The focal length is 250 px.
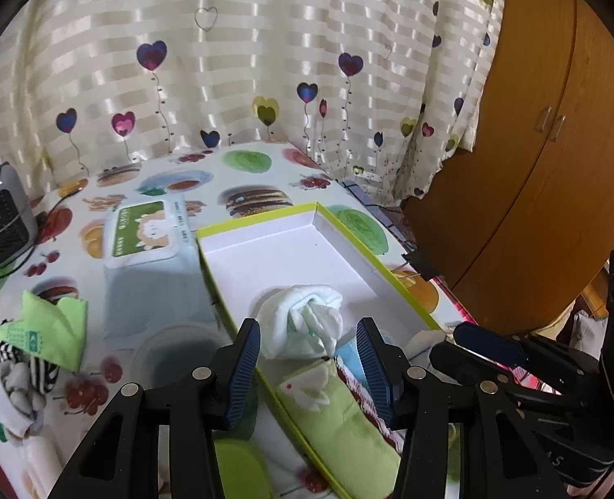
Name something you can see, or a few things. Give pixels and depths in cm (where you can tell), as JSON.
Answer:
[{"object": "white rolled sock", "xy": [303, 321], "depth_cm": 17.0}, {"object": "striped sock", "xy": [43, 375]}, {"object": "green cloth", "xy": [45, 329]}, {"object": "small heater", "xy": [0, 222]}, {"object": "green sock", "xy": [340, 424], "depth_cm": 13.0}, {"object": "green-rimmed white box", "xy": [275, 255], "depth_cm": 27.4}]

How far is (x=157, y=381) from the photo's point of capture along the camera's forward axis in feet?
0.363

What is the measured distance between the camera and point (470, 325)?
0.482 feet

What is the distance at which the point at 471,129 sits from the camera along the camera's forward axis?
0.670 metres

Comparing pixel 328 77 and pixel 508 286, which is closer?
pixel 328 77

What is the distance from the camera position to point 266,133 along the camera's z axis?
55.3 centimetres

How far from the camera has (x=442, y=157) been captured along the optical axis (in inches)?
28.92

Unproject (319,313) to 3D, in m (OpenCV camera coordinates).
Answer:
(0.009, 0.044, 0.172)

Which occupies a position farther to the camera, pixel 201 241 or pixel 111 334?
pixel 201 241

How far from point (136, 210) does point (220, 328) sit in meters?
0.138

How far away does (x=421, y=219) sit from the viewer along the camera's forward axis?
96.8cm

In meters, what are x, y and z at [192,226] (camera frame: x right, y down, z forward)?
(-0.141, -0.029, 0.289)

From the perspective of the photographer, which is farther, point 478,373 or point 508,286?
point 508,286

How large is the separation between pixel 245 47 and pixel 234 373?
541 millimetres

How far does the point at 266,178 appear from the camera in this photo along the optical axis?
40.0 cm

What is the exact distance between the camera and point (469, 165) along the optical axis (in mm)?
732

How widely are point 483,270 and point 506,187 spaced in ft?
1.064

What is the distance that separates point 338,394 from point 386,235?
0.247 m
